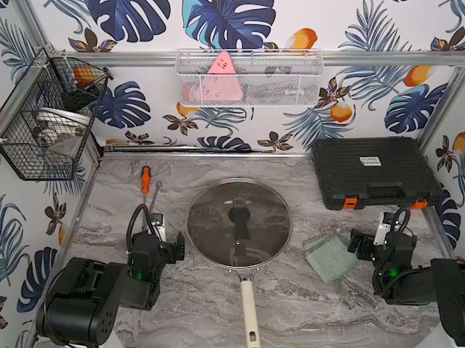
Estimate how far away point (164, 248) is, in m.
0.87
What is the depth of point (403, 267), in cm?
76.1
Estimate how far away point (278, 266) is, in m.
0.97
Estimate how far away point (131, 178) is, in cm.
117.9
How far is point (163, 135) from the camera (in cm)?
124.6
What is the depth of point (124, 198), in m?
1.12
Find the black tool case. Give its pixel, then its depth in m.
(383, 169), 1.110 m
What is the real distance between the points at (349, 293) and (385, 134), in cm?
60.3
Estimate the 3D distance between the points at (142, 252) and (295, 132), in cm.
71.6
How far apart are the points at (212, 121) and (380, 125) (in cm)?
59.1
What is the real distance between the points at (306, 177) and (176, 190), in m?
0.46
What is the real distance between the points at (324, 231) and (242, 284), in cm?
34.6
